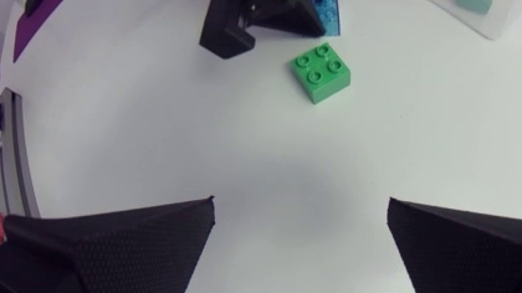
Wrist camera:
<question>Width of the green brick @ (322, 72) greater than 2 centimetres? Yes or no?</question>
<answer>Yes</answer>
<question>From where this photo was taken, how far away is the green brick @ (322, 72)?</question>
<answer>19.3 centimetres from the camera.</answer>
